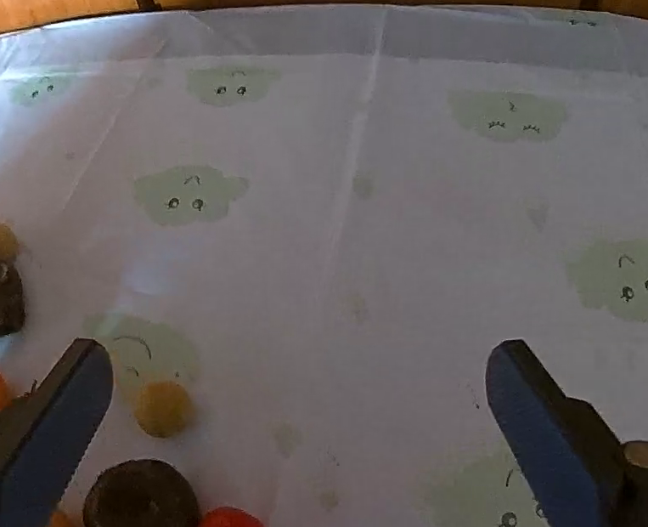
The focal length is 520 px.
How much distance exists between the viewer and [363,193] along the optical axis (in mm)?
267

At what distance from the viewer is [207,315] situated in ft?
0.78

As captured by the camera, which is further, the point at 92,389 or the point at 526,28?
the point at 526,28

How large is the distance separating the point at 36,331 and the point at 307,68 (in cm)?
23.1

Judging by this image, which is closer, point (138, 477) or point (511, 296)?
point (138, 477)

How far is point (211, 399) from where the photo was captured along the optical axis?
21.7cm

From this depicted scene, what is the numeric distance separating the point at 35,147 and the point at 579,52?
384 millimetres

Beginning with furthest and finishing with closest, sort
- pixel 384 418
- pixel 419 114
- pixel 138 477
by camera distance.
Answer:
pixel 419 114, pixel 384 418, pixel 138 477

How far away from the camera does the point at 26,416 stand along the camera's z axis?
76mm

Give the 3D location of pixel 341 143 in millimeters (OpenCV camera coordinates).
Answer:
(10, -67, 286)

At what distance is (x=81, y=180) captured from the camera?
29.4 cm

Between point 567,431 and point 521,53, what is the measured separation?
302 millimetres

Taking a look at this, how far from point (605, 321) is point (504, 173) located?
0.10 m

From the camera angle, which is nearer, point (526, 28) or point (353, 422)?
point (353, 422)

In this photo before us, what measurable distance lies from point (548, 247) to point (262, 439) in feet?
0.52

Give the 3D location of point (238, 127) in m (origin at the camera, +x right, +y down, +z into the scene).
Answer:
(-0.051, -0.081, 0.302)

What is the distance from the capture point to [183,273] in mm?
252

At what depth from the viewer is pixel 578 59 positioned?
0.994 feet

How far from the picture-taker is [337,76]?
317 mm

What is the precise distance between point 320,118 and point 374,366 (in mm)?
153

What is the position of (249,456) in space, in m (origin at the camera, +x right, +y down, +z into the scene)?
(-0.029, 0.079, 0.202)

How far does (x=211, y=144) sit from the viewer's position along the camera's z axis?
298 millimetres

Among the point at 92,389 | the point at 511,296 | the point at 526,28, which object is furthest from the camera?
the point at 526,28
